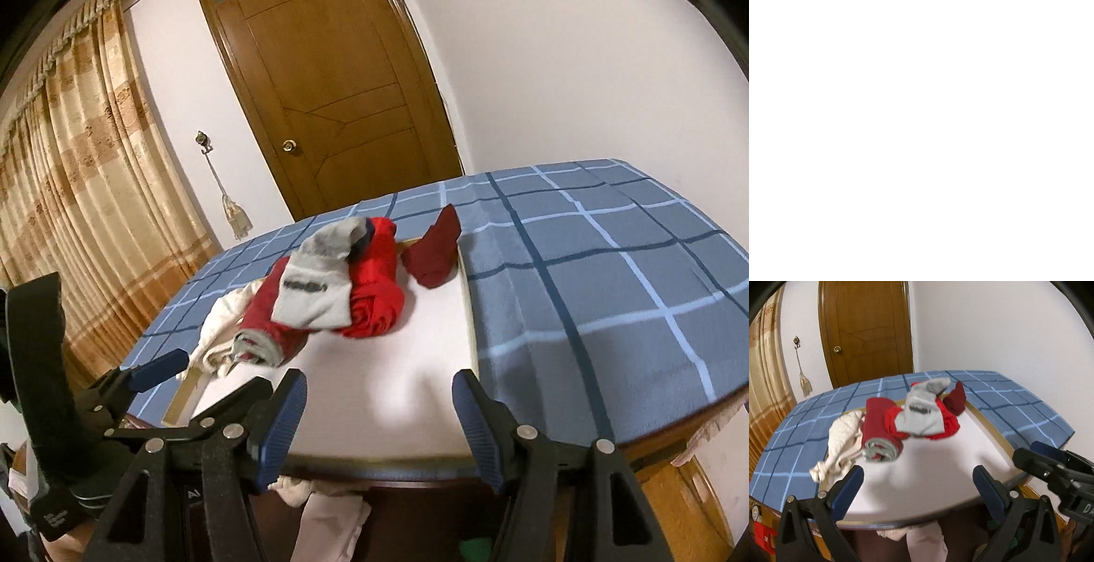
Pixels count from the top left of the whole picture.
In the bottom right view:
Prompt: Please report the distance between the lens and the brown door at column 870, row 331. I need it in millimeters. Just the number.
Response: 801

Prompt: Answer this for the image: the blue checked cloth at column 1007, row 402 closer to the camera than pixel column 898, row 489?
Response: No.

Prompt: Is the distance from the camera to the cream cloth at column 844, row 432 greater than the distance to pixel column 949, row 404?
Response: No.

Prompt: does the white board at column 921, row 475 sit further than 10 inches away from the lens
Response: No.

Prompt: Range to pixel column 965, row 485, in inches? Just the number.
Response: 5.8

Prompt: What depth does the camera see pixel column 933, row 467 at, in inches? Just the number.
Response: 6.8

